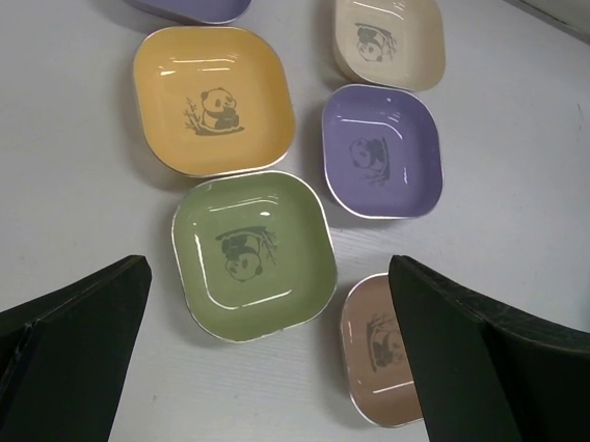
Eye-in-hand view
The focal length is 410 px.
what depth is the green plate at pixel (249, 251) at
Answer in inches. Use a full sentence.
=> Along the camera's viewing axis, the green plate at pixel (249, 251) is 15.2 in out.
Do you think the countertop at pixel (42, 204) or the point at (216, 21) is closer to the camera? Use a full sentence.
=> Of the countertop at pixel (42, 204) and the point at (216, 21), the shallower in depth is the countertop at pixel (42, 204).
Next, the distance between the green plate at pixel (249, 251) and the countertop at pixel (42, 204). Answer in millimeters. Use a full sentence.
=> The distance from the green plate at pixel (249, 251) to the countertop at pixel (42, 204) is 182 mm.
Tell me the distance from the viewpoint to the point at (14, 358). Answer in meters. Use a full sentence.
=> From the lens, the point at (14, 358) is about 0.074 m away.
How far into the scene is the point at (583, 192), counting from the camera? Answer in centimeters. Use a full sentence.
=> The point at (583, 192) lies at roughly 57.6 cm from the camera.
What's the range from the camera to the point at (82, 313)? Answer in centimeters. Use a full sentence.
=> The point at (82, 313) has a depth from the camera of 10.0 cm.
